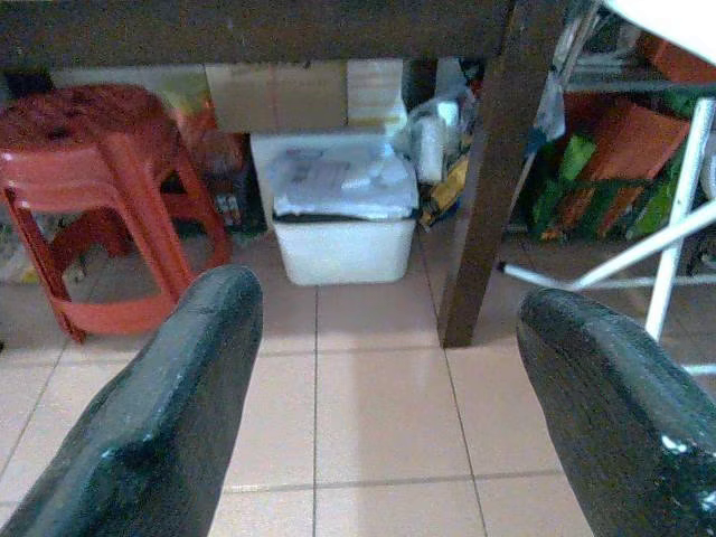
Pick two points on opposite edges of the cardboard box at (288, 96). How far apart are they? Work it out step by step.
True size ≈ 29.7 cm
Edges: (212, 99), (345, 95)
Size in pixels = √((345 − 212)² + (99 − 95)²) = 133 px
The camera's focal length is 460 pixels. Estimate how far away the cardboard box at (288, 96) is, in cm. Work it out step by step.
Depth = focal length × true size ÷ size in pixels = 460 × 29.7 ÷ 133 = 102.7 cm
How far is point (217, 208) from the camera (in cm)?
120.6
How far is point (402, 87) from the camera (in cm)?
109.7
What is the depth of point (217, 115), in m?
1.037
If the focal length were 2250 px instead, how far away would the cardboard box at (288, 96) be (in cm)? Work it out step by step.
Depth = focal length × true size ÷ size in pixels = 2250 × 29.7 ÷ 133 = 502.4 cm
